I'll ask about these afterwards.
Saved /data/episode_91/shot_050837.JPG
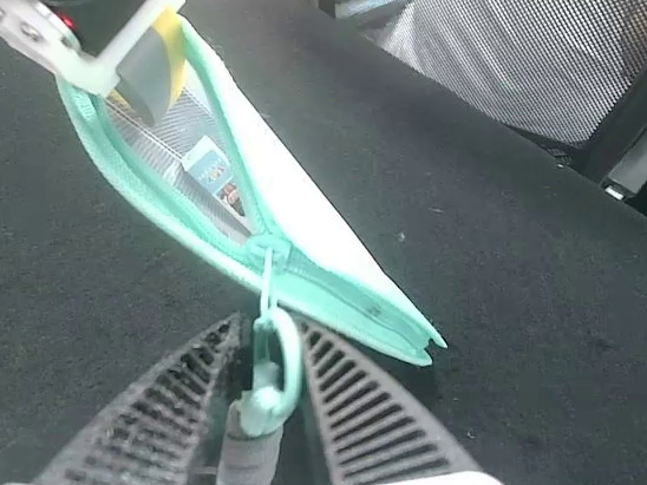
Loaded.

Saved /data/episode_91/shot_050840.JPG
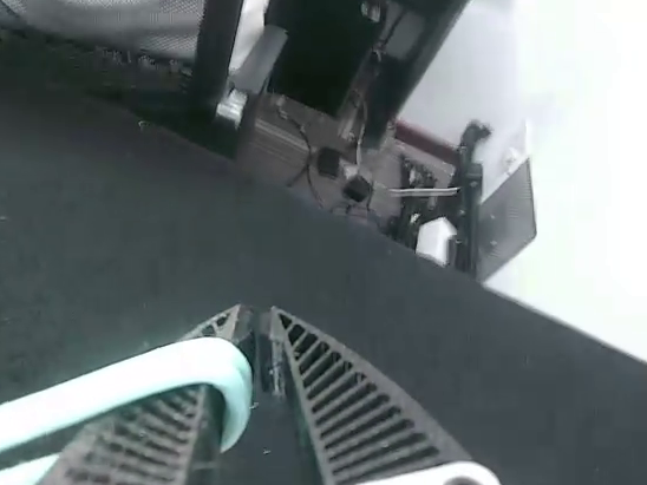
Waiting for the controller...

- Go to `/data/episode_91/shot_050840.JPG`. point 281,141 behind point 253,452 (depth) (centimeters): 115.5
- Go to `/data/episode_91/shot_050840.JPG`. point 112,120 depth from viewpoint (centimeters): 44.2
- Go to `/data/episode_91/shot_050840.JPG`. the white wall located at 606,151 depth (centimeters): 108.1
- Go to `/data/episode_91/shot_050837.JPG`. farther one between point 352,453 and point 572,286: point 572,286
